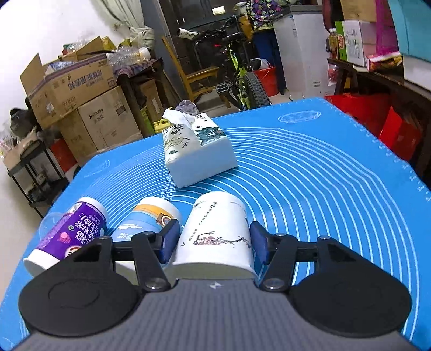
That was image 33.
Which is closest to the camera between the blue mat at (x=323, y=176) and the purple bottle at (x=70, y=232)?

The purple bottle.

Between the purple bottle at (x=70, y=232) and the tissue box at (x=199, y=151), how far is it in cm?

Roughly 18.2 cm.

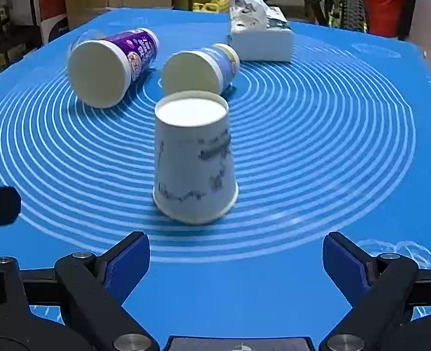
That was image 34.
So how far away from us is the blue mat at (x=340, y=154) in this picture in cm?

Roughly 33.0 cm.

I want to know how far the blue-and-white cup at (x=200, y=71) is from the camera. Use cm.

Roughly 35.5 cm.

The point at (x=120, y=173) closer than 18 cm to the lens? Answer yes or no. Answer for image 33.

No.

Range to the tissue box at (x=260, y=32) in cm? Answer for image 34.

Roughly 47.0 cm.

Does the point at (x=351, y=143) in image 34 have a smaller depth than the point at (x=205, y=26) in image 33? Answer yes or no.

Yes.

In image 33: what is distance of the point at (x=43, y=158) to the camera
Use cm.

Roughly 83.8 cm.

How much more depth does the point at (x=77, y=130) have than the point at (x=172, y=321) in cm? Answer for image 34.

Roughly 15.9 cm.

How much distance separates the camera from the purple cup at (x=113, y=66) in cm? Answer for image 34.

Roughly 36.5 cm.

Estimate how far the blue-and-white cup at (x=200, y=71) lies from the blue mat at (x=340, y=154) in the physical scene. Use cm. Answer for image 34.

Roughly 16.0 cm.

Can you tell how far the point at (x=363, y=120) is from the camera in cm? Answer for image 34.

Roughly 37.6 cm.

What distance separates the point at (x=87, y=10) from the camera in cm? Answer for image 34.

Roughly 114.6 cm.

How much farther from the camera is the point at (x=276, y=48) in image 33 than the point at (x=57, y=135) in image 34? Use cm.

121.8 cm.

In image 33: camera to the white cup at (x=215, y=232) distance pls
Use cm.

Roughly 11.6 cm.

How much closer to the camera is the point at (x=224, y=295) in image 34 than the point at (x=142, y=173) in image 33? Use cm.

13.1 cm.

